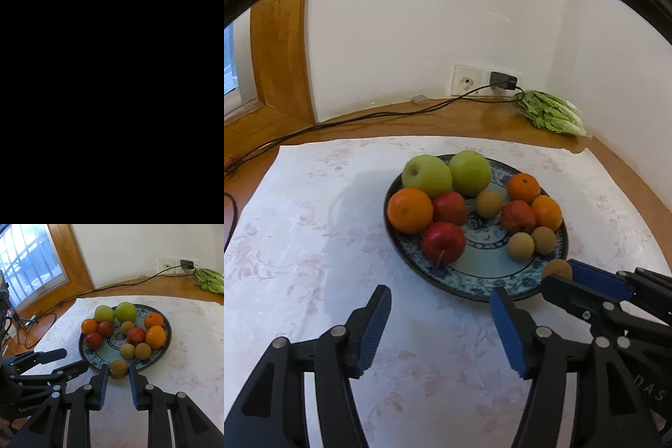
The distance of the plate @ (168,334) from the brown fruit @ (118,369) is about 4 inches.
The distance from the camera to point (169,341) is 6 inches.
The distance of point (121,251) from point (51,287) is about 18 inches.
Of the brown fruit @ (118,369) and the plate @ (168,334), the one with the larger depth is the plate.
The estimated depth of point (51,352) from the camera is 6 inches.
